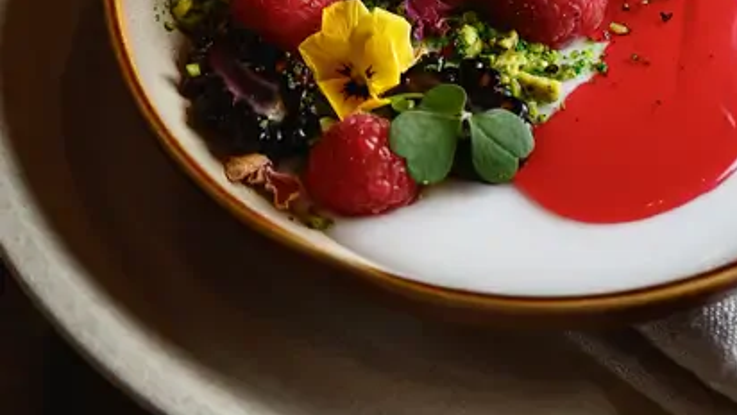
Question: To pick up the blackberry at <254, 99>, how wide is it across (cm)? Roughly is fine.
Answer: about 2 centimetres

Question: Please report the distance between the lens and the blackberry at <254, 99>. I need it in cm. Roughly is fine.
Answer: about 48 centimetres

